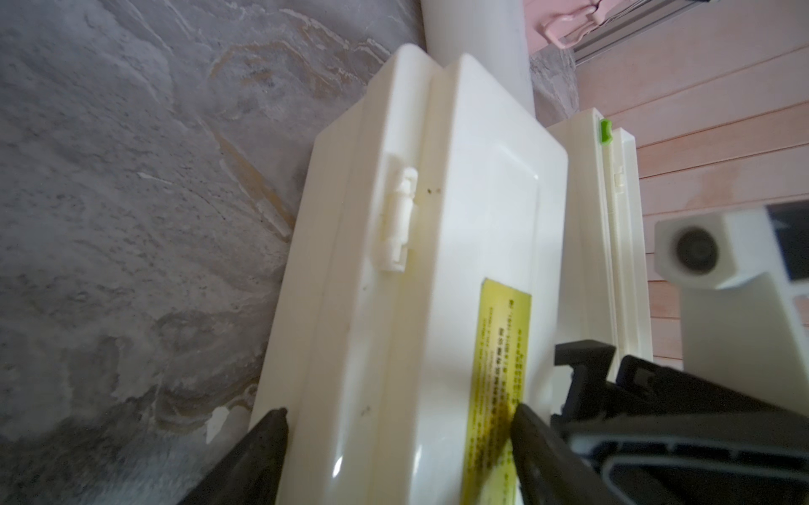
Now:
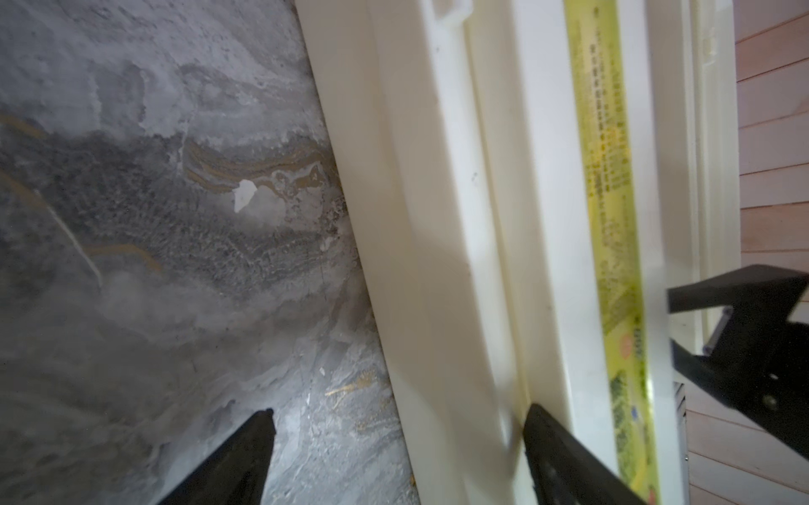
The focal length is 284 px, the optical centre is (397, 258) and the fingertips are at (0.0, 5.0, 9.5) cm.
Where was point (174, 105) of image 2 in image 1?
[149, 361]
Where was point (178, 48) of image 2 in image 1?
[155, 304]
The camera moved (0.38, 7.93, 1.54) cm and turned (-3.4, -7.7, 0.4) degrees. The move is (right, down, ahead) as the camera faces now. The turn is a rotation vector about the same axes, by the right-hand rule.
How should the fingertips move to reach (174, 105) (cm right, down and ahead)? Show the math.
Same point in image 1: (149, 361)
Lens distortion: small
Corrected for the turn = (149, 361) rotated by (3.4, 7.7, -0.4) degrees = (214, 335)
Shift in y = 335 − 105 = 230 px
Pixels from centre = 335 − 258 = 77 px
Depth = (focal length × move down − pixels from centre × move ahead) ÷ shift = (284 × 7.93 − 77 × 1.54) ÷ 230 = (2252.12 − 118.58) ÷ 230 = 2133.54 ÷ 230 = 9.3 cm
Right of the camera ≈ -7.3 cm
Down from the camera ≈ -4.7 cm
From the fingertips = (right, down, depth) − fingertips = (-7.3, -4.7, 9.3) − (0.0, 5.0, 9.5) = (-7.3, -9.7, -0.2) cm
Between the fingers? no
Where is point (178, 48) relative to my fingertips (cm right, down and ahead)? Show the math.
Same point in image 1: (155, 304)
Lens distortion: small
Corrected for the turn = (155, 304) rotated by (3.4, 7.7, -0.4) degrees = (216, 285)
Shift in y = 285 − 48 = 237 px
Pixels from centre = 285 − 258 = 27 px
Depth = (focal length × move down − pixels from centre × move ahead) ÷ shift = (284 × 7.93 − 27 × 1.54) ÷ 237 = (2252.12 − 41.58) ÷ 237 = 2210.54 ÷ 237 = 9.3 cm
Right of the camera ≈ -7.2 cm
Down from the camera ≈ -6.5 cm
From the fingertips = (right, down, depth) − fingertips = (-7.2, -6.5, 9.3) − (0.0, 5.0, 9.5) = (-7.2, -11.5, -0.2) cm
Between the fingers? no
